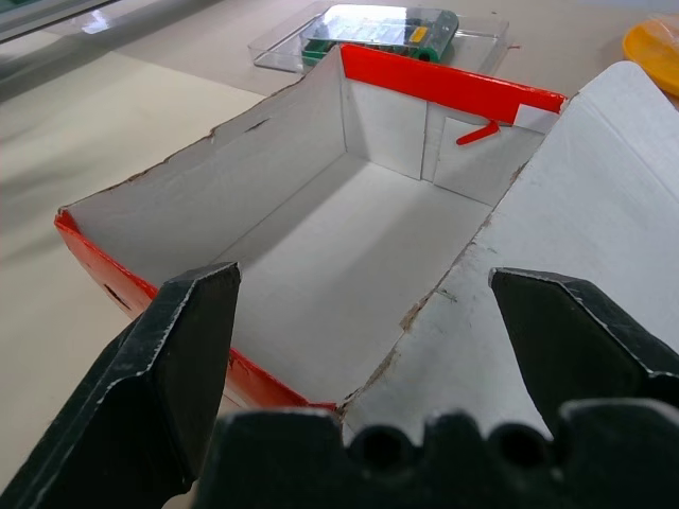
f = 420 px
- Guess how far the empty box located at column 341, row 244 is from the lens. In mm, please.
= 259
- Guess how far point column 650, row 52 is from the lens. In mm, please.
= 376
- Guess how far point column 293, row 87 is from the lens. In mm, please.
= 259
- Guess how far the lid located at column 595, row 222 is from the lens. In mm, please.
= 161
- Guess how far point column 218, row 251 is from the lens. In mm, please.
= 258
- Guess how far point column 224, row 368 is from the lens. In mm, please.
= 87
